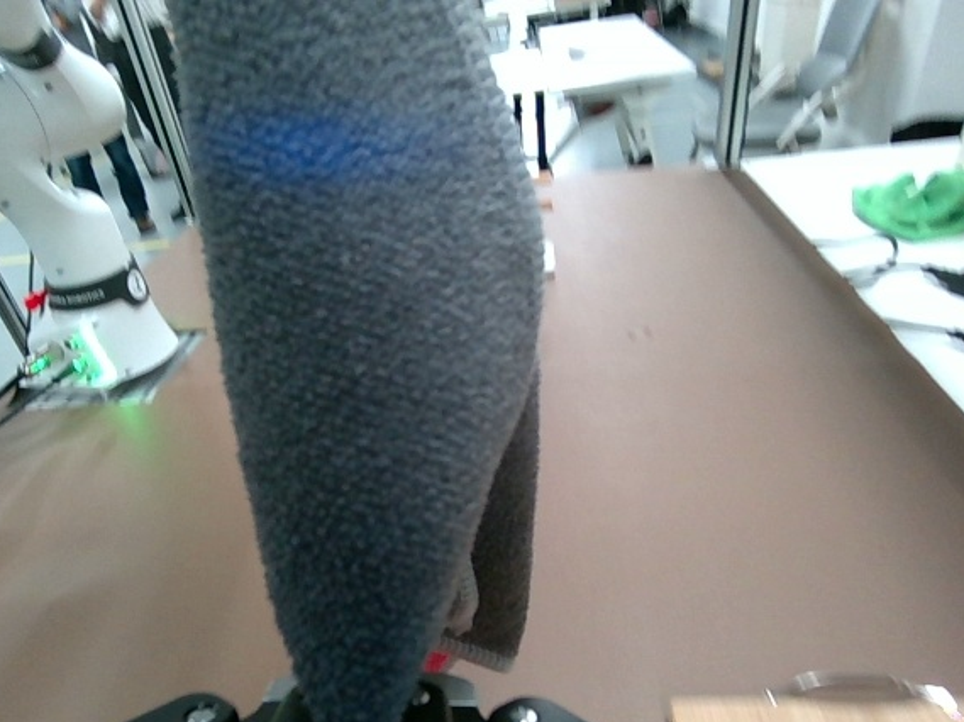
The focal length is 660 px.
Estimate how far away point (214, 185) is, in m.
0.09
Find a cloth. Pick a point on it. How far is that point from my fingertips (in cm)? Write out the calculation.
Where the fingertips would meet: pixel (386, 648), depth ≈ 16.4 cm
Cloth: pixel (370, 224), depth ≈ 9.0 cm
Forward = object depth − fingertip depth = 9.0 − 16.4 = -7.4 cm
Right of the fingertips ≈ 0.3 cm
Down from the fingertips ≈ -8.5 cm
Total distance = √(forward² + right² + down²) = √((-7.4)² + 0.3² + (-8.5)²) = 11.3 cm
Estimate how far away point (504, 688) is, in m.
0.47
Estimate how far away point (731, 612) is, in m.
0.49
